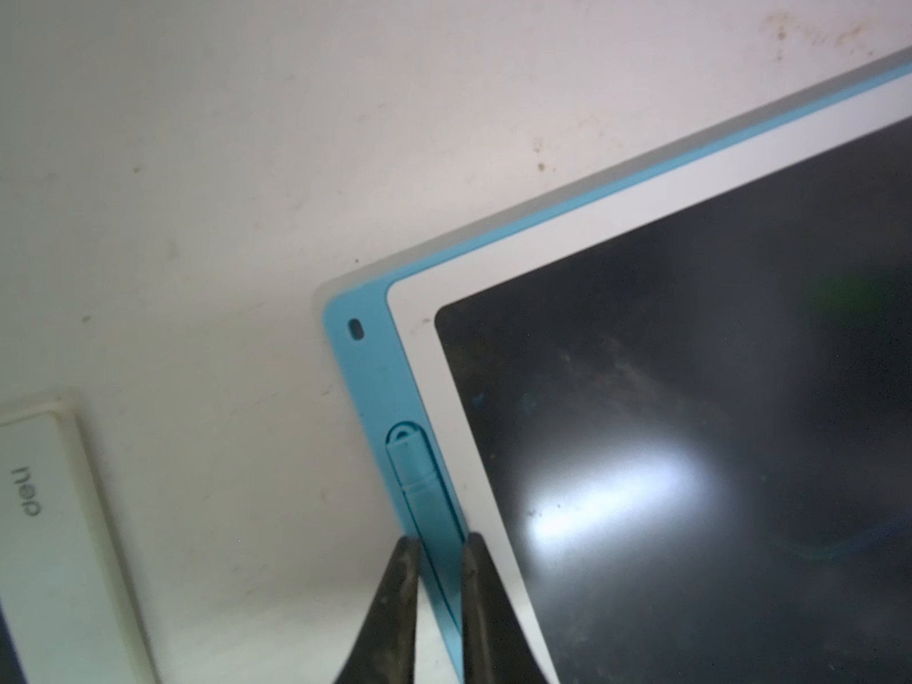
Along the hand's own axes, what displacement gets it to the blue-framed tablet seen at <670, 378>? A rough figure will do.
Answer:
Right by 6 cm / up by 4 cm / forward by 2 cm.
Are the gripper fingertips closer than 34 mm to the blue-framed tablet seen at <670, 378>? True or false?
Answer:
False.
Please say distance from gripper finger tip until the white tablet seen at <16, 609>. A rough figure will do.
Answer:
~10 cm.
